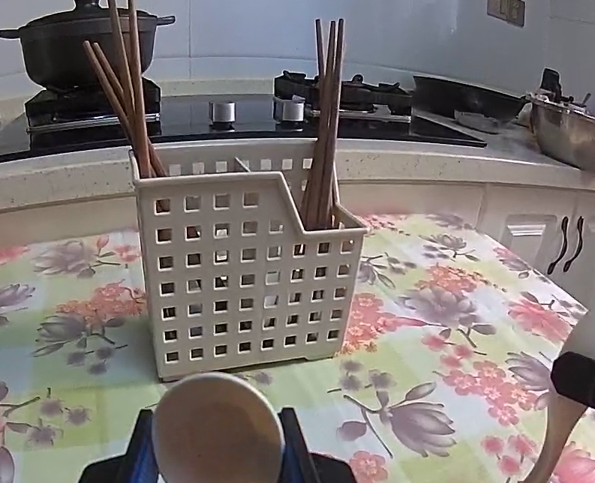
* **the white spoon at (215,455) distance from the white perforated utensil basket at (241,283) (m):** 0.190
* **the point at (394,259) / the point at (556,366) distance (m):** 0.355
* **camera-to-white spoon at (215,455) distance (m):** 0.106
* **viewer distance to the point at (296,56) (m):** 1.111
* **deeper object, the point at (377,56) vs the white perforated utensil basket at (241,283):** point at (377,56)
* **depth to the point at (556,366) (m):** 0.174
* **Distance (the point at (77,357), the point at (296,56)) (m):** 0.984
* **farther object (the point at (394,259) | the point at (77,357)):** point at (394,259)
